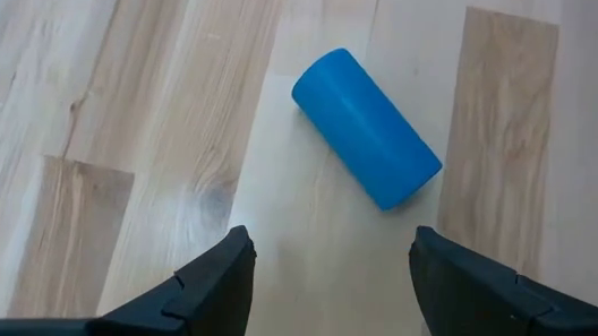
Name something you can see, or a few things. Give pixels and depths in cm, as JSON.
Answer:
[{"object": "blue cylinder", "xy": [367, 128], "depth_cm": 13.6}]

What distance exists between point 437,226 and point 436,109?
0.054m

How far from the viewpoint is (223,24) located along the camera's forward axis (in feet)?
0.569

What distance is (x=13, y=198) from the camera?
151 millimetres

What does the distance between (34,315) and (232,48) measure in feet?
0.456

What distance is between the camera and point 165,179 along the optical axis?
15.6cm

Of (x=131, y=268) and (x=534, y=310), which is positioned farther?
(x=131, y=268)

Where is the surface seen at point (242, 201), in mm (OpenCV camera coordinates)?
(-24, 14, 155)

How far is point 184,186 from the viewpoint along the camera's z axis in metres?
0.155

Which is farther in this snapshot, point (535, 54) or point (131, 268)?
point (535, 54)

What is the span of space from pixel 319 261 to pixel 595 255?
0.119 m

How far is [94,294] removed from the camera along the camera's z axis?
0.144 m

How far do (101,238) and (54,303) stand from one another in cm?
3.1

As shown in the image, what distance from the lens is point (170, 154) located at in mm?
158

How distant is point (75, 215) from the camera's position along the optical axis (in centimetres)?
15.0

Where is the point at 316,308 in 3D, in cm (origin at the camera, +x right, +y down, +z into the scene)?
(0.7, 5.7, 14.6)

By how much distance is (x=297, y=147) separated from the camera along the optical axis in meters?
0.161

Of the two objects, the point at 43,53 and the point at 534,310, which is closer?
the point at 534,310
